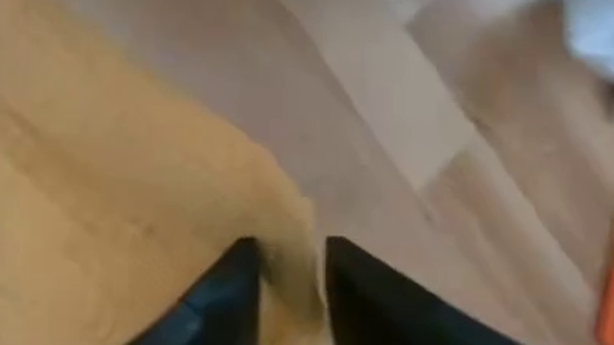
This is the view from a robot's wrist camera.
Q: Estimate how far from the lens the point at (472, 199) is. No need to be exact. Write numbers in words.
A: twenty-one centimetres
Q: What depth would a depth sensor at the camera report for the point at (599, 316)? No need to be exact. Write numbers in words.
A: twenty-four centimetres
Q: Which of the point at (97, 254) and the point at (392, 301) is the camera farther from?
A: the point at (97, 254)
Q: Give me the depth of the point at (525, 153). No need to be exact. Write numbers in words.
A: twenty-two centimetres
